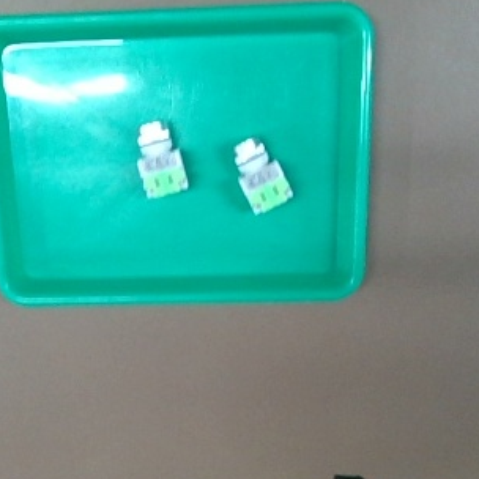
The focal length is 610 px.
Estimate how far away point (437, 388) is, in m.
0.605
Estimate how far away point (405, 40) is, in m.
0.520
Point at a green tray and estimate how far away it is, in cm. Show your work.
Position in the image: (278, 74)
Edge pixels: (169, 9), (182, 302)
Span in the image = √((182 - 169)² + (302 - 9)²) = 293 px
Physical span ≈ 25.1 cm
Distance = focal length · physical span / span in the image = 610 · 25.1 / 293 = 52.3 cm
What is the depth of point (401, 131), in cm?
54.1
